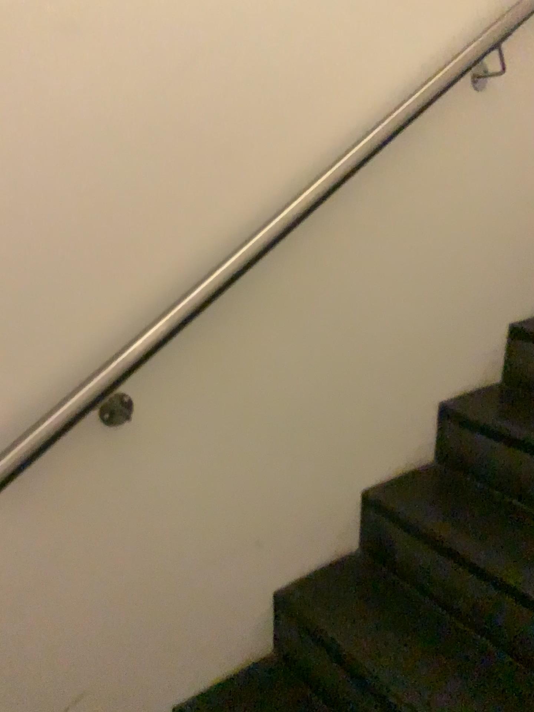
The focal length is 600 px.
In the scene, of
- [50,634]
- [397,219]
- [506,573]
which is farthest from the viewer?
[397,219]

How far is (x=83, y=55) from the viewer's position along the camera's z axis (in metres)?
0.85

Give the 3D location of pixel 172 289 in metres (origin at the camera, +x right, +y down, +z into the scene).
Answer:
(-0.16, -0.10, 1.02)

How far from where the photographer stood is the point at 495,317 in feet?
5.40

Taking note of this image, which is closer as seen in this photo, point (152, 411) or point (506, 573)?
point (152, 411)

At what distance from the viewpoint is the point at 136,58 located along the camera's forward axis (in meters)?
0.89

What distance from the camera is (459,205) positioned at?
1448 mm

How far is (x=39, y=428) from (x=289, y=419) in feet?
1.83

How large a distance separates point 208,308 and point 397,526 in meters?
0.72

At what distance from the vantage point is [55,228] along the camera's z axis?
0.88m

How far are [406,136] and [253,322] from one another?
1.75ft

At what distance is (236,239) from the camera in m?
1.08

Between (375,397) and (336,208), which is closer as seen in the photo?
(336,208)

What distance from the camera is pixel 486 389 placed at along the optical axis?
5.52 ft

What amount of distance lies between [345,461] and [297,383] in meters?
0.29

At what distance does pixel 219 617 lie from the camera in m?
1.30

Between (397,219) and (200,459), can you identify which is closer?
(200,459)

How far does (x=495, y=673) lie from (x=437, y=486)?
0.44 m

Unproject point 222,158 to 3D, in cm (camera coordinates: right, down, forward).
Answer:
(-7, -32, 102)

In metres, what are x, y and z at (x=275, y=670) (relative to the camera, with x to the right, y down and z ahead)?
(0.02, 0.74, 1.37)

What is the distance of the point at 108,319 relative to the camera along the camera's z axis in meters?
0.97

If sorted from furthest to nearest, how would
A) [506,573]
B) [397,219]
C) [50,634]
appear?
[397,219] > [506,573] > [50,634]

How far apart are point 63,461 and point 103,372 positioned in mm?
181
